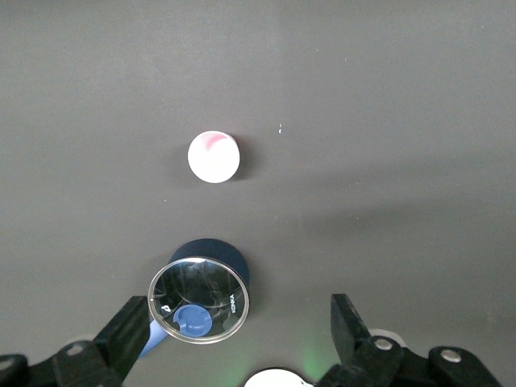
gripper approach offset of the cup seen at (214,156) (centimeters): 31.3
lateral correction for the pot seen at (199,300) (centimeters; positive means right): -9.0
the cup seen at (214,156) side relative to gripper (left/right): left
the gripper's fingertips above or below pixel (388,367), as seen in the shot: above
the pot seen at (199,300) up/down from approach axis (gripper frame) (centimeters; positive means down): 13.7
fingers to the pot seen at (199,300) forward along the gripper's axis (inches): 13.2
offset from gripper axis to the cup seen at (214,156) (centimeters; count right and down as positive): (-6.0, -9.5)
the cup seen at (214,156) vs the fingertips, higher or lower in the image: higher
